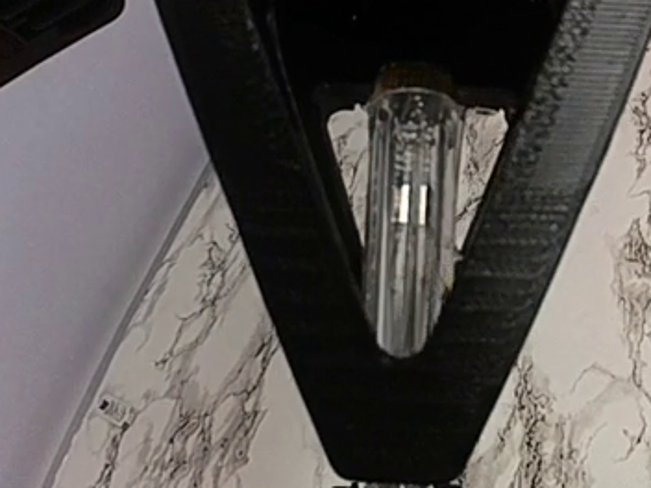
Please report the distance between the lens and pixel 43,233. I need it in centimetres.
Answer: 60.9 cm.
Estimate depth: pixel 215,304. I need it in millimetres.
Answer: 604 mm.
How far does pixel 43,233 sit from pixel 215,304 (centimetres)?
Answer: 19.8 cm.
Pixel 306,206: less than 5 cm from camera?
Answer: No.
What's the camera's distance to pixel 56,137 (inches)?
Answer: 24.3 in.
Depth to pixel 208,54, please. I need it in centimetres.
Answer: 6.1 cm.
